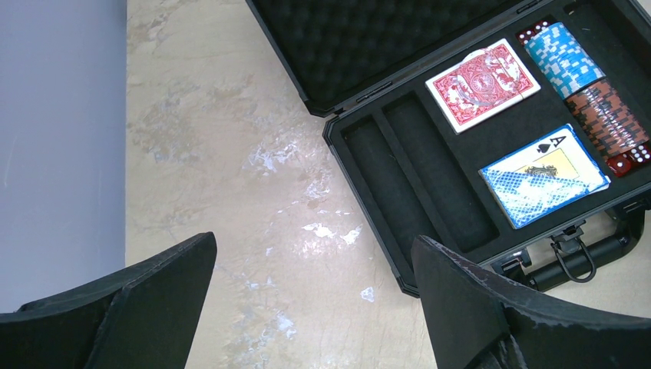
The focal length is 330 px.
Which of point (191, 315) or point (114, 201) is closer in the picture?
point (191, 315)

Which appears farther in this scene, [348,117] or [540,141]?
[348,117]

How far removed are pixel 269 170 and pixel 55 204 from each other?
0.864 ft

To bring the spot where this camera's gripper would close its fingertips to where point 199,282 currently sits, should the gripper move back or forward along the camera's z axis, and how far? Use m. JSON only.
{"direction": "back", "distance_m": 0.019}

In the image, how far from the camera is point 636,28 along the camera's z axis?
0.319 meters

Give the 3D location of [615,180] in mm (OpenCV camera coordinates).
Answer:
(264, -5, 303)

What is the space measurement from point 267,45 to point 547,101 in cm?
34.9

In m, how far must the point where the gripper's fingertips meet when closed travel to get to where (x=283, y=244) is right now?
0.279

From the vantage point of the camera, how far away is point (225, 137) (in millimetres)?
455

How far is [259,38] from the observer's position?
464mm

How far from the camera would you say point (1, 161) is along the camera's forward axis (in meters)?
0.355

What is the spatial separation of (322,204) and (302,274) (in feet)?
0.295

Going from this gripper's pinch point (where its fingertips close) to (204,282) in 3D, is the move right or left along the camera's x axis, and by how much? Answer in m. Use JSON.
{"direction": "left", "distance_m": 0.044}

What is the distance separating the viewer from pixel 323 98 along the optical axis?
0.374 meters

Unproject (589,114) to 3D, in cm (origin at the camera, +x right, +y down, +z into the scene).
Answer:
(24.2, -6.6, 30.5)

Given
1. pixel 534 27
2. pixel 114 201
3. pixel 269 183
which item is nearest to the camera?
pixel 534 27

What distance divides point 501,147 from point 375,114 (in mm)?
132

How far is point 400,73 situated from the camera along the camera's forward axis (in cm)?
35.7

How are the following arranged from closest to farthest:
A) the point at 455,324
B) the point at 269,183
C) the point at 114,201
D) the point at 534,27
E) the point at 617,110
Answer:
the point at 455,324 < the point at 617,110 < the point at 534,27 < the point at 269,183 < the point at 114,201

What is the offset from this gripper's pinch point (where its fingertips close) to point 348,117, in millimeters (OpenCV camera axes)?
(28, -101, 219)

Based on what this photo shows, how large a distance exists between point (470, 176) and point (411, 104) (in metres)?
0.104

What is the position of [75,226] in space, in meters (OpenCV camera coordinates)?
(-0.328, 0.052, 0.423)

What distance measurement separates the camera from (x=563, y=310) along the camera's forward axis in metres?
0.068

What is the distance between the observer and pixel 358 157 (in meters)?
0.381

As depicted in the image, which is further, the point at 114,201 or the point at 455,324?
the point at 114,201

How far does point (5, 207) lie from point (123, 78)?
0.247 meters

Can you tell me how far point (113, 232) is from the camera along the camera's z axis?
1.527 ft
